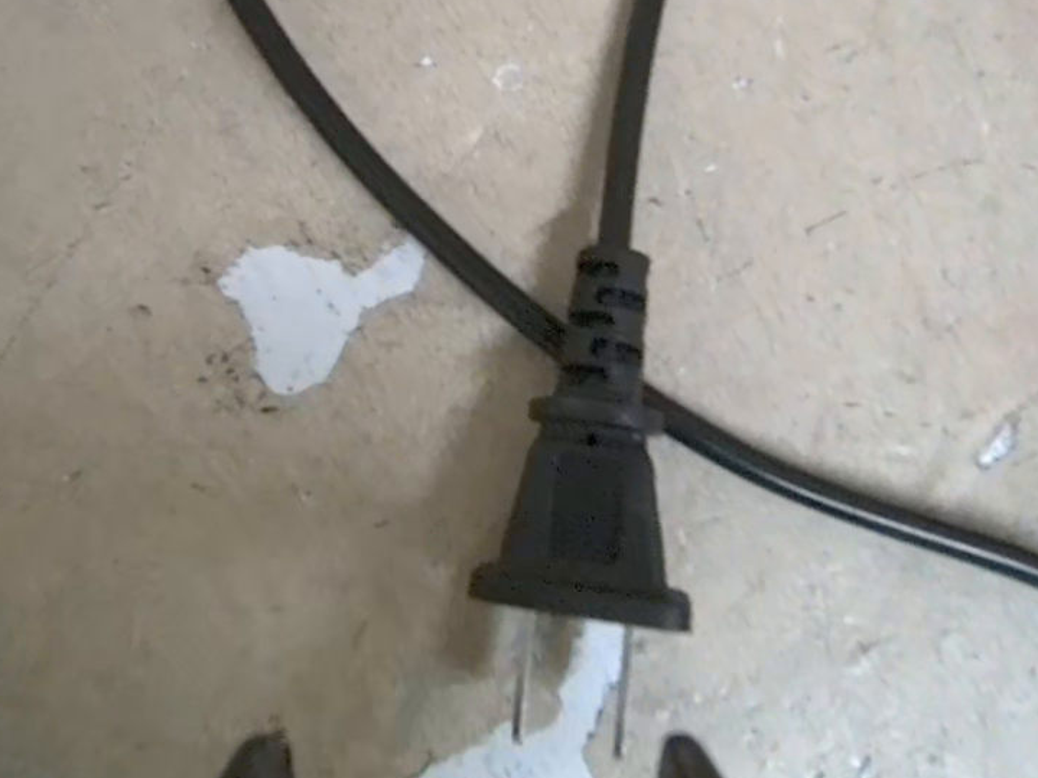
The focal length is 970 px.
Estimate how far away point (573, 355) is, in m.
0.128
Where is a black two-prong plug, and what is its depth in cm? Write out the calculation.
Location: (579, 560)
Endpoints: (577, 617), (630, 249)
Size in the image = √((630 − 577)² + (617 − 249)²) = 372 px
Actual size ≈ 4.5 cm
Depth = focal length × actual size ÷ size in the image = 970 × 4.5 ÷ 372 = 11.7 cm
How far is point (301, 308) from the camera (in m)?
0.141
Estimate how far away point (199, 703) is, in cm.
13.3
